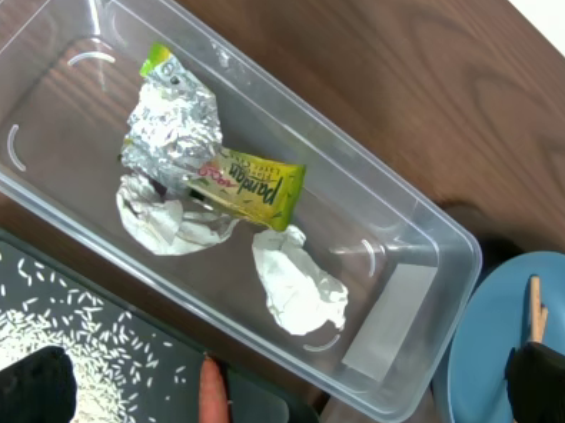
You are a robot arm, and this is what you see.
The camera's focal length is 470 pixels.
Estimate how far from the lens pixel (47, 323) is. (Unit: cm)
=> 30.7cm
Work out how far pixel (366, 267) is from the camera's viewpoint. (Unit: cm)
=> 38.7cm
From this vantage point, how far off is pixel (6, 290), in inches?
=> 11.8in
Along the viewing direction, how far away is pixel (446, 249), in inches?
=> 12.7in
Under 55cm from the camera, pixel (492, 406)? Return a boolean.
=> True
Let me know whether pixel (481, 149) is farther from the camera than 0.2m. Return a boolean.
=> True
